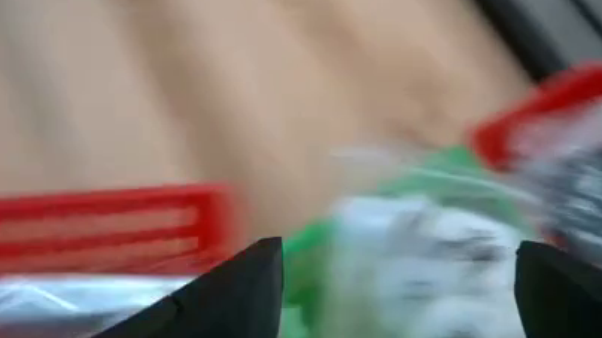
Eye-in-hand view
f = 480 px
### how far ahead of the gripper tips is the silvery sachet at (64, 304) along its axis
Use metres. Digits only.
0.063

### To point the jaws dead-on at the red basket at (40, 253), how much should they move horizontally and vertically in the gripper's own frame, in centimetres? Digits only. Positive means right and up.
[-12.8, -3.5]

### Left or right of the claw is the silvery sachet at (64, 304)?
left

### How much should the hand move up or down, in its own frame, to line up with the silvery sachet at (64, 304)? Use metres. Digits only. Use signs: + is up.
-0.058

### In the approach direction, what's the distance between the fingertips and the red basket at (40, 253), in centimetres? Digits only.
6.2

